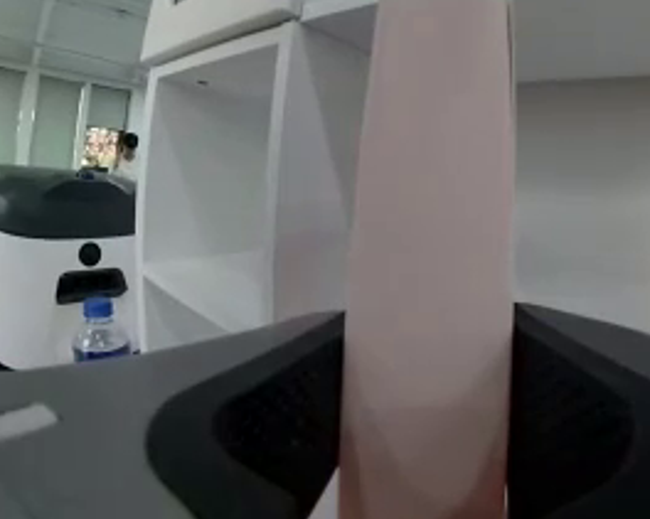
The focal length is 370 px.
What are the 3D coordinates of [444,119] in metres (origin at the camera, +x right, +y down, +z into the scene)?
(0.029, -0.034, 0.085)

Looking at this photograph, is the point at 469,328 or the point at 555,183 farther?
the point at 555,183

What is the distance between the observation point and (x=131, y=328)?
3.156 ft

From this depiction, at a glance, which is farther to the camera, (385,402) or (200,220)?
(200,220)

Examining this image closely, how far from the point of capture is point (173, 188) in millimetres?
488

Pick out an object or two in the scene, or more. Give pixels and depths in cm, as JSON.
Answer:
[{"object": "pink board", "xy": [424, 316], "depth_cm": 8.8}]

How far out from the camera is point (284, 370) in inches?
3.07

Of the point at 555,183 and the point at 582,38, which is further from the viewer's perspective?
the point at 555,183

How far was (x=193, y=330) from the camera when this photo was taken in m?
0.555

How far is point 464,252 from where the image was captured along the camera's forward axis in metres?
0.085

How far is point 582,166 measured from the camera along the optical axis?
34.6 cm

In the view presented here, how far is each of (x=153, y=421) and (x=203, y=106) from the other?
502 millimetres

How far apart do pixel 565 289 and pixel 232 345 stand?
42.7cm

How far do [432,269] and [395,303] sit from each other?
1.2cm

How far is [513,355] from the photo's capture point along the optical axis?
0.086m

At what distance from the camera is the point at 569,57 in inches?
9.59

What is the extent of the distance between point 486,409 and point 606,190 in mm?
379

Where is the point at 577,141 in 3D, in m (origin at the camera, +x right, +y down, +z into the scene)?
(0.284, -0.120, 0.343)
